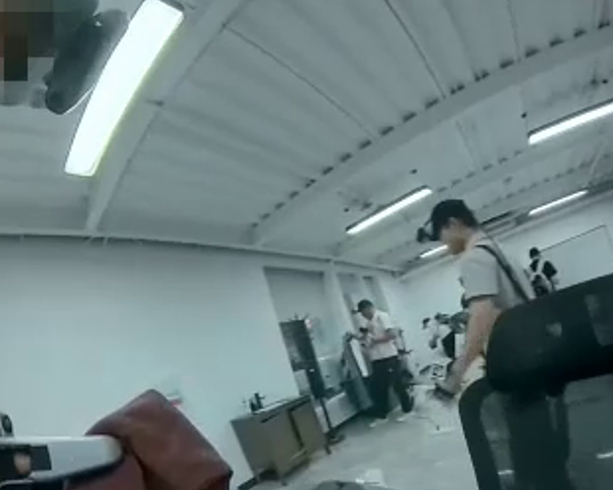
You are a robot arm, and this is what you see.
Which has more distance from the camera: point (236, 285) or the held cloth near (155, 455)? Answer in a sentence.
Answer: It's point (236, 285).
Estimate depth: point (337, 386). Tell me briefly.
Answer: 4.21 meters.
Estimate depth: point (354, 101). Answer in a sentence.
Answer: It's roughly 2.56 meters from the lens.
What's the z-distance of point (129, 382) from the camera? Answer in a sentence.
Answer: Point (129, 382) sits about 2.34 meters away.
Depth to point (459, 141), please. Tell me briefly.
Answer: Maybe 3.36 meters.
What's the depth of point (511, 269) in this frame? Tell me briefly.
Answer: Close to 1.05 meters.
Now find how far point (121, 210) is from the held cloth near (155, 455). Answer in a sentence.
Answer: They're about 3.24 meters apart.
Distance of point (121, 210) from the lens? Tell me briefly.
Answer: Roughly 2.89 meters from the viewpoint.
